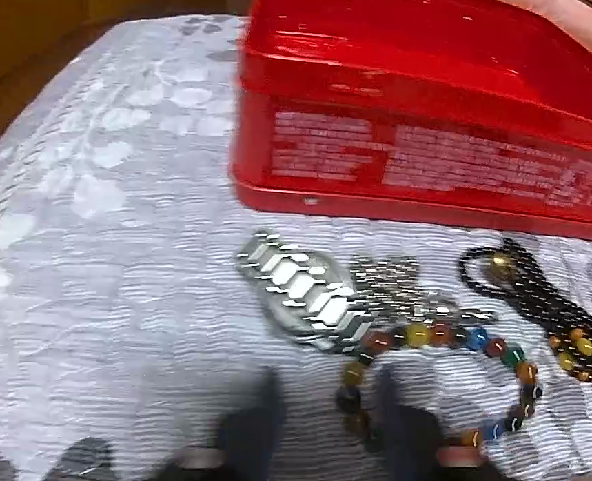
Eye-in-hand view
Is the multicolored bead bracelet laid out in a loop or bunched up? Laid out in a loop.
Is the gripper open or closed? The gripper looks open, with a gap between its two blurry dark fingers.
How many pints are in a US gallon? Eight pints.
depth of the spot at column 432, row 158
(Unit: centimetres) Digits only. 15.7
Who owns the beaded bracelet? Can't tell from the photo.
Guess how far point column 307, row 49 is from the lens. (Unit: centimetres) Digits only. 31.0
